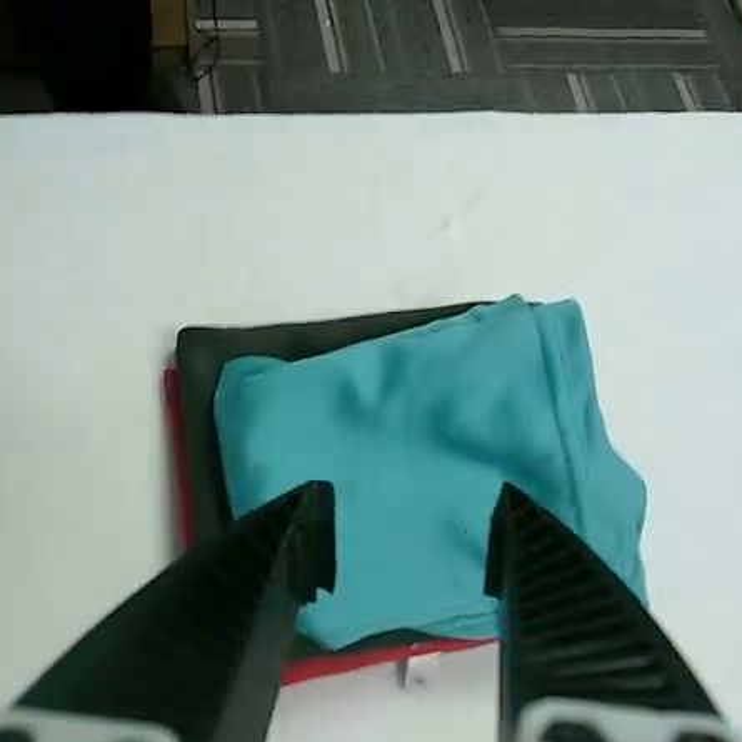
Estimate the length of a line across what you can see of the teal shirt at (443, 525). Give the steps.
True size ≈ 12.4 cm
Opposite edges: (400, 330), (468, 638)
Size in pixels = sqrt((468 - 400)^2 + (638 - 330)^2) = 315 px
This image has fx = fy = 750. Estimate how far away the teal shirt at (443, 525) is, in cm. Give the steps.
Distance = focal length * true size / size in pixels = 750 * 12.4 / 315 = 29.5 cm
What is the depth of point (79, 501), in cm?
32.9
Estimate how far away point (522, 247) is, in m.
0.413
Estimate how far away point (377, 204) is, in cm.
40.7
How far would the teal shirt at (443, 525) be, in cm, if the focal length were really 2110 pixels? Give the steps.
Distance = focal length * true size / size in pixels = 2110 * 12.4 / 315 = 83.1 cm
